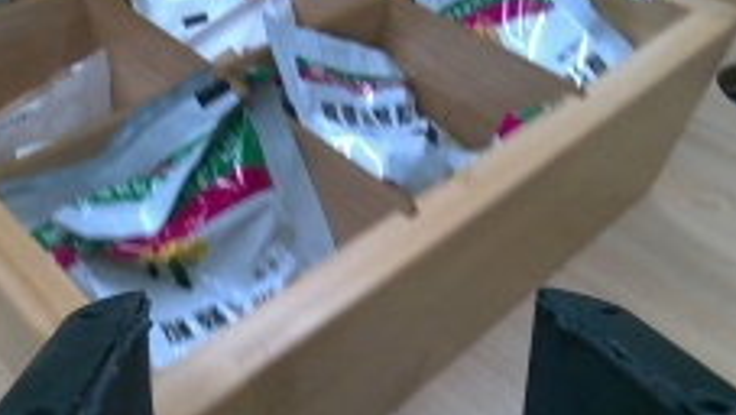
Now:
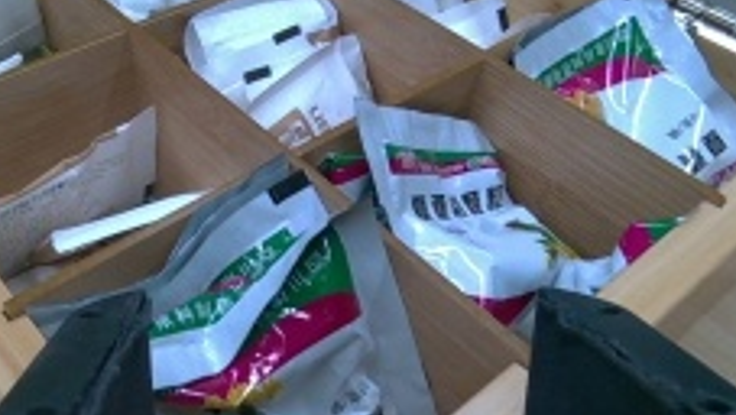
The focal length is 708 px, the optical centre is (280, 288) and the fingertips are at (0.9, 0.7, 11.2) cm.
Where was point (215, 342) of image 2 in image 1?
[149, 210]
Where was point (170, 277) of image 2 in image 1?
[109, 160]
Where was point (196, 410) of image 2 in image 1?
[133, 263]
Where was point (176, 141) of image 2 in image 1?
[127, 80]
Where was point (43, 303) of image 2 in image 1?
[4, 180]
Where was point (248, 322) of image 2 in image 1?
[175, 191]
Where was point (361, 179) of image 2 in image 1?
[274, 86]
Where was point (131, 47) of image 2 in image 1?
out of view
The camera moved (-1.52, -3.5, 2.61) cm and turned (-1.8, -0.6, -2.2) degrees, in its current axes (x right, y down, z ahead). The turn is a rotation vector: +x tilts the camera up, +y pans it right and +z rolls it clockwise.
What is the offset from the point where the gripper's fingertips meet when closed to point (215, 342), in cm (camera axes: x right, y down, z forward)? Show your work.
Match in image 1: (149, 210)
Lens distortion: small
Corrected for the turn = (149, 210) rotated by (1.8, 0.6, 2.2) degrees = (160, 183)
Shift in y = 183 - 342 = -159 px
Pixels from centre = 183 - 288 = -105 px
Depth = (focal length * move down - pixels from centre * move ahead) / shift = (708 * (-3.5) - (-105) * 2.61) / (-159) = (-2478 - (-274.05)) / (-159) = -2203.95 / (-159) = 13.9 cm
Right of the camera = (x - centre x) * depth / focal length = (215 - 280) * 13.9 / 708 = -1.3 cm
Down from the camera = (y - centre y) * depth / focal length = (342 - 288) * 13.9 / 708 = 1.1 cm
Offset = (right, down, depth) - fingertips = (-1.3, 1.1, 13.9) - (0.9, 0.7, 11.2) = (-2.2, 0.4, 2.7) cm
Is that point where the fingertips would close? no
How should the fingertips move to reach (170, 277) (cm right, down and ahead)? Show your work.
Match in image 1: (109, 160)
Lens distortion: small
Corrected for the turn = (109, 160) rotated by (1.8, 0.6, 2.2) degrees = (121, 131)
Shift in y = 131 - 277 = -146 px
Pixels from centre = 131 - 288 = -157 px
Depth = (focal length * move down - pixels from centre * move ahead) / shift = (708 * (-3.5) - (-157) * 2.61) / (-146) = (-2478 - (-409.77)) / (-146) = -2068.23 / (-146) = 14.2 cm
Right of the camera = (x - centre x) * depth / focal length = (170 - 280) * 14.2 / 708 = -2.2 cm
Down from the camera = (y - centre y) * depth / focal length = (277 - 288) * 14.2 / 708 = -0.2 cm
Offset = (right, down, depth) - fingertips = (-2.2, -0.2, 14.2) - (0.9, 0.7, 11.2) = (-3.1, -0.9, 3.0) cm
Is that point where the fingertips would close? no
